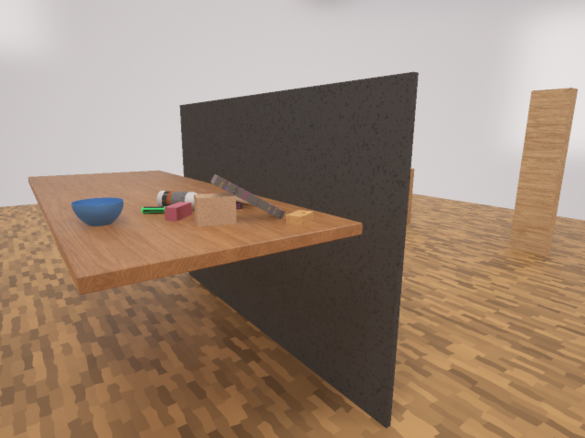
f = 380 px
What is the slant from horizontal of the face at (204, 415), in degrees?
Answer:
0
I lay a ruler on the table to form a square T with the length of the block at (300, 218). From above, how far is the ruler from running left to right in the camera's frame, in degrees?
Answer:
26
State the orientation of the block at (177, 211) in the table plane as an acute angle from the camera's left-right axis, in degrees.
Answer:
78
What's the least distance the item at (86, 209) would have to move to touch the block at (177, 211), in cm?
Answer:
9.2
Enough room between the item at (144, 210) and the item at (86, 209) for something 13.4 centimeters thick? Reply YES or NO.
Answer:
NO.
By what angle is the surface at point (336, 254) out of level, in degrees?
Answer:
90
